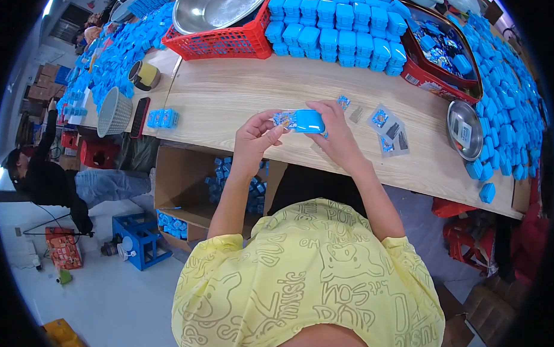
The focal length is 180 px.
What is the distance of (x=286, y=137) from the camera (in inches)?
17.03

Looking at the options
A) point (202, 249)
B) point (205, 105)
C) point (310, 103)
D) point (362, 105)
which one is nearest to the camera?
point (310, 103)

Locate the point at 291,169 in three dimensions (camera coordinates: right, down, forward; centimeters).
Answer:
(4.5, -1.3, 54.9)

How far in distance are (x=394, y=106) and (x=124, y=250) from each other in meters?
1.850

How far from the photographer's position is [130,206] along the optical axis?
137.8cm

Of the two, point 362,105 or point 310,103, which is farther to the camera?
point 362,105

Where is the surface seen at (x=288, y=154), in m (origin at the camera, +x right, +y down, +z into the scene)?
(0.027, -0.045, 0.435)

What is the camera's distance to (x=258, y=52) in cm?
43.7

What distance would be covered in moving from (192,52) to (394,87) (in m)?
0.640

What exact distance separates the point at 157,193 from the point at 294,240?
2.836 ft

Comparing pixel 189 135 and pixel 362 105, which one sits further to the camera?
pixel 189 135

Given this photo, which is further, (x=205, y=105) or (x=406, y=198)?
(x=406, y=198)

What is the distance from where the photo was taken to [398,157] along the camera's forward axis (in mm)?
374

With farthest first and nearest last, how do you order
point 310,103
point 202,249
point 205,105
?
point 205,105 → point 202,249 → point 310,103

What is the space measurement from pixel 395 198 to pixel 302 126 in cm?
106.2

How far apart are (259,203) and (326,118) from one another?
90.7 cm

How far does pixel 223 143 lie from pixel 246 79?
0.196 m

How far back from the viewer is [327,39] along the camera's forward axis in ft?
1.089

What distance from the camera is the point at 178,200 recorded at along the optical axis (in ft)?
3.296

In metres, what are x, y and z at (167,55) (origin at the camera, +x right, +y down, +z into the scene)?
(-0.463, -0.502, 0.557)

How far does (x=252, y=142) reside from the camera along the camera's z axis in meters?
0.310

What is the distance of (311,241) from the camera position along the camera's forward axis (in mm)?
288

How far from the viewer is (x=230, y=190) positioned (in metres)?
0.339
